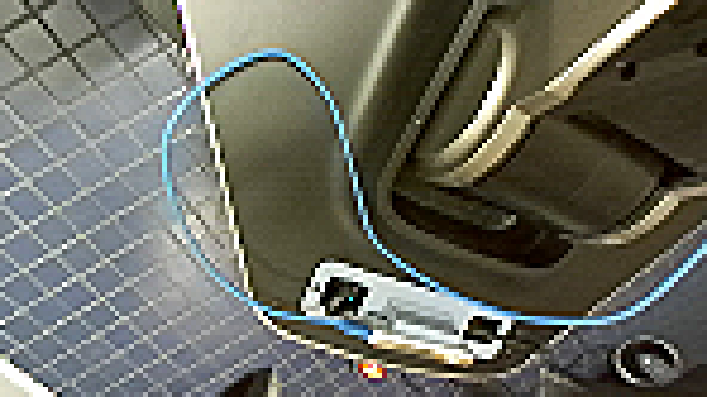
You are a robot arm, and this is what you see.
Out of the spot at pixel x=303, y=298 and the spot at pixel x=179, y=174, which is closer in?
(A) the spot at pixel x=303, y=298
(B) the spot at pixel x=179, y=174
(A) the spot at pixel x=303, y=298
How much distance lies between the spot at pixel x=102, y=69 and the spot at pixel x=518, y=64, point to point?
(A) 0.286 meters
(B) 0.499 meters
(B) 0.499 meters
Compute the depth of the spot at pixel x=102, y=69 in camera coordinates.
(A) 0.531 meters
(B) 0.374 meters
(A) 0.531 meters
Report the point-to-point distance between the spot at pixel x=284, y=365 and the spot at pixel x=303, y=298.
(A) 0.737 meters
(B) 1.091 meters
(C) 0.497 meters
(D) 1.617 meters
(C) 0.497 meters
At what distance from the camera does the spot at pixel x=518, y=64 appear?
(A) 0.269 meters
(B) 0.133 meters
(A) 0.269 meters
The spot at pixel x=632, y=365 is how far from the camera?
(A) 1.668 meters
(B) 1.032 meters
(B) 1.032 meters
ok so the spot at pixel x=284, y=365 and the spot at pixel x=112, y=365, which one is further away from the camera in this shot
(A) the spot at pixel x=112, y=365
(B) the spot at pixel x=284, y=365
(B) the spot at pixel x=284, y=365
